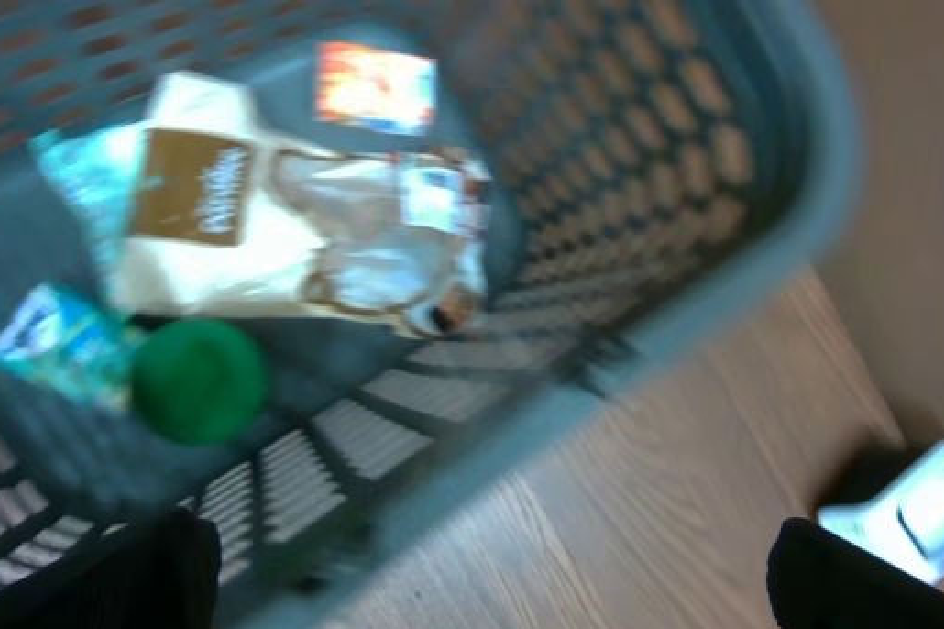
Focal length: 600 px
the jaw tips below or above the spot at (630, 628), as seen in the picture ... above
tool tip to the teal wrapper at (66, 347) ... 0.339 m
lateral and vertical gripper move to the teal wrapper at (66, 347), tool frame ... 0.240 m to the left, then 0.083 m down
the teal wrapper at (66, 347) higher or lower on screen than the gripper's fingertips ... higher
